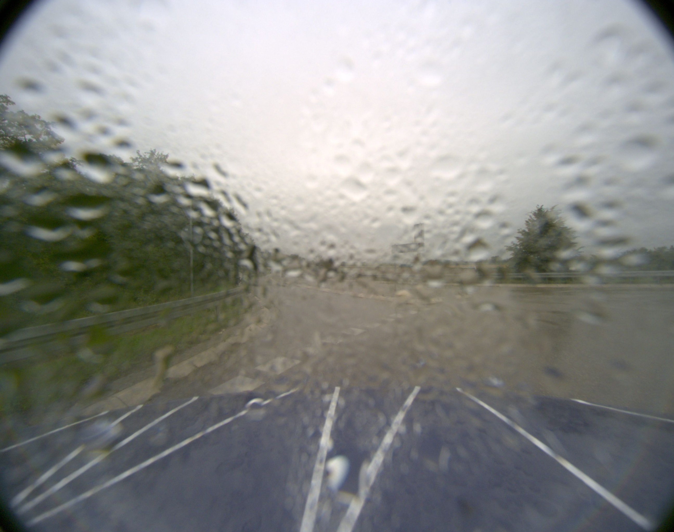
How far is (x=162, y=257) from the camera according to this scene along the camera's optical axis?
51.8 ft

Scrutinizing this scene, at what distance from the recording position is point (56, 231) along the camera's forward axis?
26.2 feet

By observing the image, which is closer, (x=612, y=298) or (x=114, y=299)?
(x=114, y=299)

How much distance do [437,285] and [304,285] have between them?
11.3 m

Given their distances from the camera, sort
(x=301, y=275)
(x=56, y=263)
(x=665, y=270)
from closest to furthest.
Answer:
(x=56, y=263), (x=665, y=270), (x=301, y=275)

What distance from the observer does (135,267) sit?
1246cm

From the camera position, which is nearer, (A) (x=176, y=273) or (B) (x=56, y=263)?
(B) (x=56, y=263)

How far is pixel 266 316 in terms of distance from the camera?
826 cm

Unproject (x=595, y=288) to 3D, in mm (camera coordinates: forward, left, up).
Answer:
(14251, -15474, -1221)

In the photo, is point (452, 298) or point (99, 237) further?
point (99, 237)

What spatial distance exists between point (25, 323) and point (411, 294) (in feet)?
41.7

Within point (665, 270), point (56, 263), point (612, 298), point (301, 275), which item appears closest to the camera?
point (56, 263)

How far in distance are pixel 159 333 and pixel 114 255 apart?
10.9 metres

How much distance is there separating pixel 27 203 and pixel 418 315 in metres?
12.8

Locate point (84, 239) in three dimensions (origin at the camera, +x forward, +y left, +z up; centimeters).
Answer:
(879, 941, 109)

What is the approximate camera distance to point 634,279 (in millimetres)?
16711

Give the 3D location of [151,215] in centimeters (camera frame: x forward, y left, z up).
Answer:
(1798, 1418, 401)

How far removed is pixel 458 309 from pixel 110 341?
9.48 metres

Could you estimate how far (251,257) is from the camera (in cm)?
7716

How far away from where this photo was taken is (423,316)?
7794mm

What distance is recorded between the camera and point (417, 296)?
37.8 feet

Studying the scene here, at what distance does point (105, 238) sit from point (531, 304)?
2071 centimetres

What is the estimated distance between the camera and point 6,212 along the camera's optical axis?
685 centimetres
